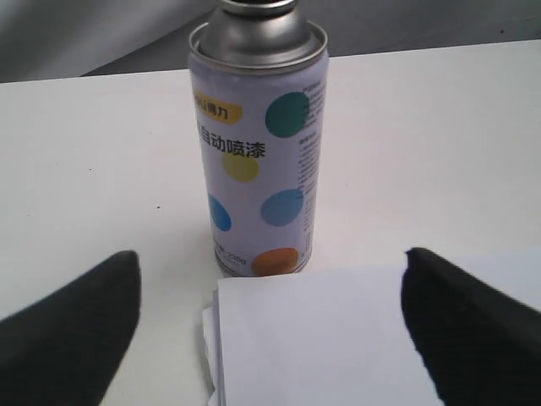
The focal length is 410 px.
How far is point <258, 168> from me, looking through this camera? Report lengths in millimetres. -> about 178 millimetres
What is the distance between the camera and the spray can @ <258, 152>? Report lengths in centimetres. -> about 17 centimetres
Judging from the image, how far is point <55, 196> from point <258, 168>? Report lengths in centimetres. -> about 18 centimetres
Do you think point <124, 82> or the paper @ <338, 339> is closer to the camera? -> the paper @ <338, 339>
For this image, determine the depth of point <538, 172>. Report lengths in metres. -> about 0.31 metres
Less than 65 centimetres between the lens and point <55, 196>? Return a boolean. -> true
